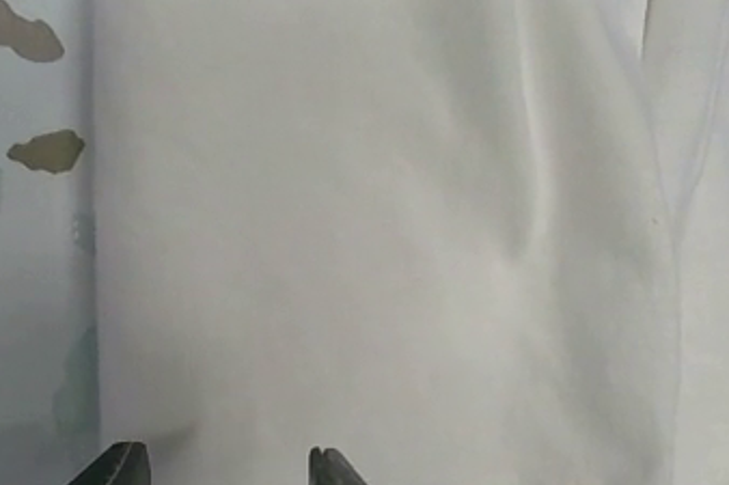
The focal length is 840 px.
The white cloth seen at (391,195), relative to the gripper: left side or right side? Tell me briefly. In this image, the white cloth seen at (391,195) sits on the gripper's right.
